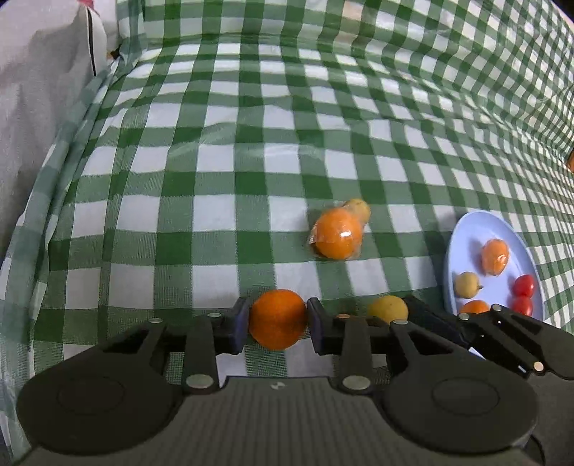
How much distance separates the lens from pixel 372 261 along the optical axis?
8.76 inches

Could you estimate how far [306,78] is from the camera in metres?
0.313

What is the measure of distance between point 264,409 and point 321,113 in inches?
11.93

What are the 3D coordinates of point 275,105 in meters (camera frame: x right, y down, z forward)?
(-0.005, -0.152, 0.276)

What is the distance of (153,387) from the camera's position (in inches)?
2.08

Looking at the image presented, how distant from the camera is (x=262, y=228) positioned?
0.213 meters

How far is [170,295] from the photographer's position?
0.174 meters

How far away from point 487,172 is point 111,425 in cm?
48.1

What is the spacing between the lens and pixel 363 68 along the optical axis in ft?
1.156

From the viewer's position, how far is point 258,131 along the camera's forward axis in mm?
253

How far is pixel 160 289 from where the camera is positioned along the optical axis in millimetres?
174

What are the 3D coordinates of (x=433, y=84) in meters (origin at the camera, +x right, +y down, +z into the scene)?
(0.302, -0.305, 0.395)

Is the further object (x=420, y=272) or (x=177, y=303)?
(x=420, y=272)

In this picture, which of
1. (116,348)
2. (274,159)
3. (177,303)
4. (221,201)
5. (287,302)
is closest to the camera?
(116,348)

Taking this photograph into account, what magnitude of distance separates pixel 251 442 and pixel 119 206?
205 mm

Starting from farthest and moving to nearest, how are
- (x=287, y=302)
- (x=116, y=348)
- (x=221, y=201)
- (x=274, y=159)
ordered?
(x=274, y=159), (x=221, y=201), (x=287, y=302), (x=116, y=348)

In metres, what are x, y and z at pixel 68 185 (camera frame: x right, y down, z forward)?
(-0.195, -0.050, 0.185)

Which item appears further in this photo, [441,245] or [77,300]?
[441,245]

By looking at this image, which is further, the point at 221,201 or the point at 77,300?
the point at 221,201

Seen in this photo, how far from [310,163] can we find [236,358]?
18.6cm

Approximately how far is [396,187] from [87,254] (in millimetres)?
300

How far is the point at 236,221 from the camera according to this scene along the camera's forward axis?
0.210 m

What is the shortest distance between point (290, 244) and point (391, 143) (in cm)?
18.9
